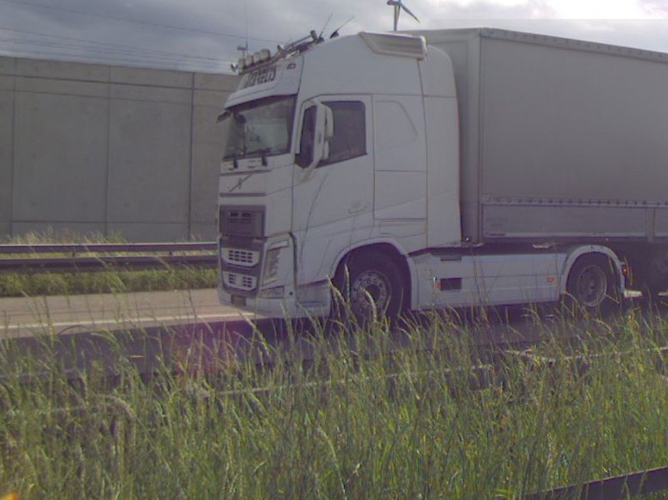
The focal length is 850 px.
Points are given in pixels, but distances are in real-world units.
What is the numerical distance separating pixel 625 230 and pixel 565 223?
1411 mm

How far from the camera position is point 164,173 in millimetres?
24638

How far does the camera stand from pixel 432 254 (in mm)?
11391

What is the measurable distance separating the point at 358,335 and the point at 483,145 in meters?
3.34

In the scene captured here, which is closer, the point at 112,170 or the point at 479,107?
the point at 479,107

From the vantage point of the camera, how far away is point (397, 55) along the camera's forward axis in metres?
11.5

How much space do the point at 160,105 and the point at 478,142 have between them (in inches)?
582

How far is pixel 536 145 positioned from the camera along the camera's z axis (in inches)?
475

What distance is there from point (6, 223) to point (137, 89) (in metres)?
4.90

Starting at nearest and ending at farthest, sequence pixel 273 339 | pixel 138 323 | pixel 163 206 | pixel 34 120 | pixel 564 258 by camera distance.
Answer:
pixel 273 339 → pixel 138 323 → pixel 564 258 → pixel 34 120 → pixel 163 206

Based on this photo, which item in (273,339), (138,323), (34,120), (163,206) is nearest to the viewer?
(273,339)

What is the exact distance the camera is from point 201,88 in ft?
81.8

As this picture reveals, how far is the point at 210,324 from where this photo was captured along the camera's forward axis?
11.1m

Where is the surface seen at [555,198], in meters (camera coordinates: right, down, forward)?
(3.30, -0.74, 12.35)

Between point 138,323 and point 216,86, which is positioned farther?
point 216,86

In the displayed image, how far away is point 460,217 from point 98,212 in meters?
14.8

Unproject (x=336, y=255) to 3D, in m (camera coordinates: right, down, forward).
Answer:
(0.06, 0.07, 12.48)

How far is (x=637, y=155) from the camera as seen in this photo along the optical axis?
510 inches

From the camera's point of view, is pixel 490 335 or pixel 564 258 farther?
pixel 564 258

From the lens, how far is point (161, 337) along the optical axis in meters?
10.1

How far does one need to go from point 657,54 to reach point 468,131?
387 centimetres

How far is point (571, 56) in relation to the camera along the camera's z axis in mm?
12310

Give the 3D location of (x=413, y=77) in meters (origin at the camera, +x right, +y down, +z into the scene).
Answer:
(1.08, -2.24, 11.25)
